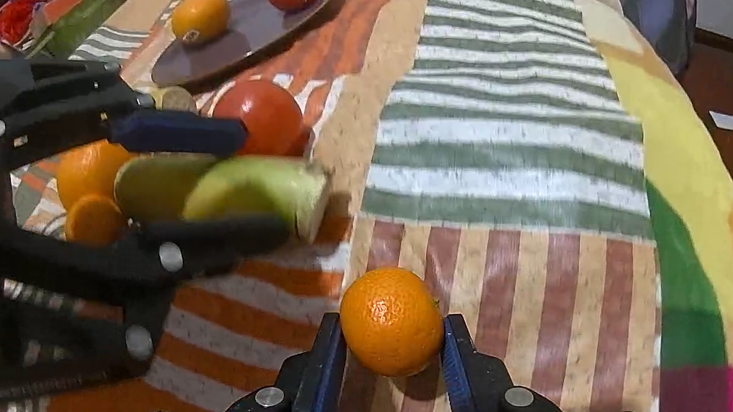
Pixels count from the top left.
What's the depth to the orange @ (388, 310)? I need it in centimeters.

10.1cm or so.

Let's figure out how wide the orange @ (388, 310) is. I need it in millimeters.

Probably around 27mm.

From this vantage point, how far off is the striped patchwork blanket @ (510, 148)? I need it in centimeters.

Somewhere near 15.1cm.

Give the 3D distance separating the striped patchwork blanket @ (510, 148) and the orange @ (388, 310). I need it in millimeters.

I get 92mm.

